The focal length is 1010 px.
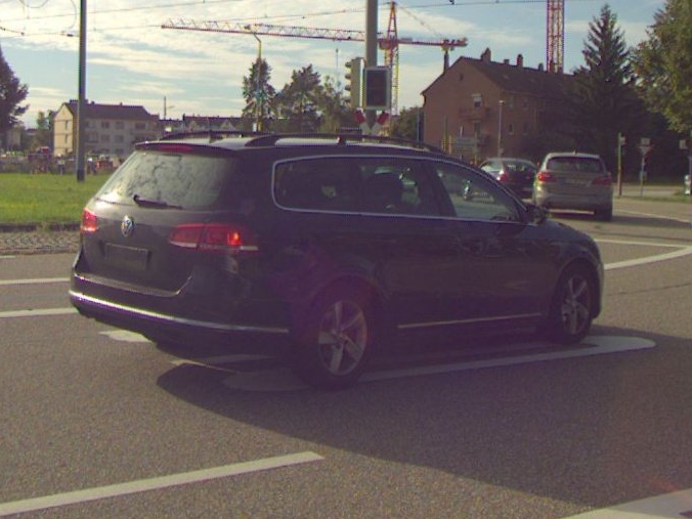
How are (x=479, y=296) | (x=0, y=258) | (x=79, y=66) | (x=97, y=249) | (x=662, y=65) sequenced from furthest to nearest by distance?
(x=662, y=65), (x=79, y=66), (x=479, y=296), (x=0, y=258), (x=97, y=249)

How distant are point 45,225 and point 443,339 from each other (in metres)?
3.61

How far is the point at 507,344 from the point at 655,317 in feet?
7.15

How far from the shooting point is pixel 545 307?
8.12m

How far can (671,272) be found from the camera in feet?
43.0

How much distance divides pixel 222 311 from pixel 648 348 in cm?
375

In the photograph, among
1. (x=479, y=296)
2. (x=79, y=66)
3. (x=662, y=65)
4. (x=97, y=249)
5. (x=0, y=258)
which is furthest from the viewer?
(x=662, y=65)

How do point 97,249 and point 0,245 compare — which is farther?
point 0,245

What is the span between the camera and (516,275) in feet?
25.4

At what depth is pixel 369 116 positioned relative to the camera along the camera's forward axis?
23832mm

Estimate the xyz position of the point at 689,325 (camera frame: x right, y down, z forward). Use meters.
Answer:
(2.81, 0.49, 9.21)

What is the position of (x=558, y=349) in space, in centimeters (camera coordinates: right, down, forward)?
(148, 60, 775)

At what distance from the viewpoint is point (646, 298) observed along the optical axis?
10.7 metres

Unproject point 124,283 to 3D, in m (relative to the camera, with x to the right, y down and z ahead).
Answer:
(-1.16, 0.12, 5.16)

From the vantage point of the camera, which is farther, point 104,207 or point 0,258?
point 0,258

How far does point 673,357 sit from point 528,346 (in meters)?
0.97

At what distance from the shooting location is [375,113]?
2382cm

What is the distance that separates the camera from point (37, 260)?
17.6ft

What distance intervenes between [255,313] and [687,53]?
4759cm

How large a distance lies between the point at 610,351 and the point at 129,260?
3.99 meters

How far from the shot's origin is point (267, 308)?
19.1 ft

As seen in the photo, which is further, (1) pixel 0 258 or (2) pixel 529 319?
(2) pixel 529 319

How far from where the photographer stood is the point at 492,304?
7.63 m
